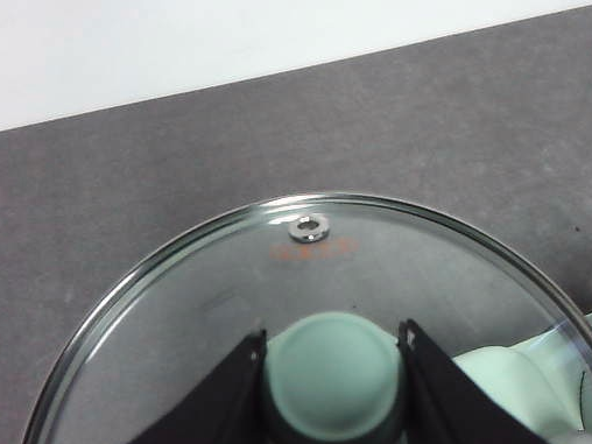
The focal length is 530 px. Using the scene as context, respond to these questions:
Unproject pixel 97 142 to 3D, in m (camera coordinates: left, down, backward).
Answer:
(0.188, -0.076, -0.519)

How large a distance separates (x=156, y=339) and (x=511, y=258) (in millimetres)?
109

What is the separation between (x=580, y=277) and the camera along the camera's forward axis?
17.31 inches

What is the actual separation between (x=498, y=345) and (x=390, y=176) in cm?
35.9

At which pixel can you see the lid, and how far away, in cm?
(187, 321), 15.6 cm

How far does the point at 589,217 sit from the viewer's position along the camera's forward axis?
0.476m

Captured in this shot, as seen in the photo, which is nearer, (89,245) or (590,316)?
(590,316)

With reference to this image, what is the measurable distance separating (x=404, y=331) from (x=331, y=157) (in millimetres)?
411

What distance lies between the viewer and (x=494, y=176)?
1.648 ft

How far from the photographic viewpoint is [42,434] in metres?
0.140

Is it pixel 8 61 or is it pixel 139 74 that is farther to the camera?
pixel 139 74

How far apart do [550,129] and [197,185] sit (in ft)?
1.200

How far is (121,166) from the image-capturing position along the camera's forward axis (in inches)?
19.78

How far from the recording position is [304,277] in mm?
163

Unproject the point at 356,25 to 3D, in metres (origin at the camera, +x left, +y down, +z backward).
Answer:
(-0.065, -0.214, -0.570)

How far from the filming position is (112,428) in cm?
14.4

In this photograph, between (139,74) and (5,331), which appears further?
(139,74)

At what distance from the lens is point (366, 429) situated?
9.6 cm
